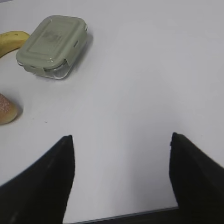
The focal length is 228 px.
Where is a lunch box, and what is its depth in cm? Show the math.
Position in the image: (52, 45)
Endpoints: (32, 32), (77, 58)
Apparent size = sqrt((77 - 32)**2 + (58 - 32)**2) = 52 px
Physical size ~ 10.4 cm
Depth = focal length * physical size / apparent size = 228 * 10.4 / 52 = 45.6 cm
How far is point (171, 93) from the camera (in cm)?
40.6
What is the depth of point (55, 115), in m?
0.41
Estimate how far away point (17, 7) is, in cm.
62.8
